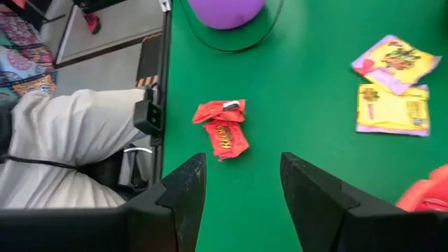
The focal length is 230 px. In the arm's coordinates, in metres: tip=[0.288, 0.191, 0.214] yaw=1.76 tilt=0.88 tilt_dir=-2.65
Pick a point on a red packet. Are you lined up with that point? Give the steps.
Red packet: pixel (229, 142)
Where the gripper would land if lowered straight down: (287, 210)
Gap right in the image ≈ -0.071 m
Gap up in the image ≈ 0.095 m
Image right, in the arm's axes = (cos(yaw), sin(yaw)) = (cos(1.76), sin(1.76)) = (-0.188, 0.982)
Image up, in the arm's axes = (-sin(yaw), cos(yaw)) = (-0.982, -0.188)
Move = gap right · image right + gap up · image up = -0.071 · (-0.188, 0.982) + 0.095 · (-0.982, -0.188) = (-0.080, -0.088) m
New position = tip + move = (0.288, 0.191) + (-0.080, -0.088) = (0.208, 0.103) m
Distance to move = √((-0.080)² + (-0.088)²) = 0.119 m
Lined up (within 0.02 m)? 0.119 ≥ 0.02, so no
